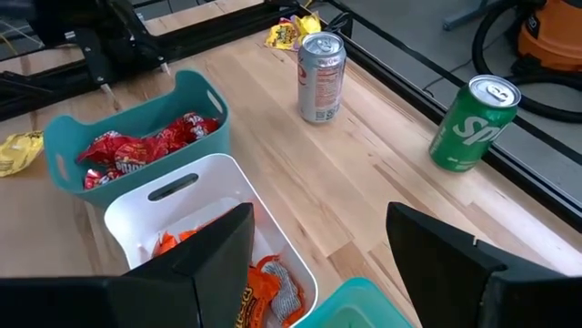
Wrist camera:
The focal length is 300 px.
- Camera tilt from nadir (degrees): 37°
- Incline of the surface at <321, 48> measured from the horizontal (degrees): 1°
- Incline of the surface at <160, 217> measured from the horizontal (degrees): 82°
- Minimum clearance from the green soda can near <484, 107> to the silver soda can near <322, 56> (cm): 13.8 centimeters
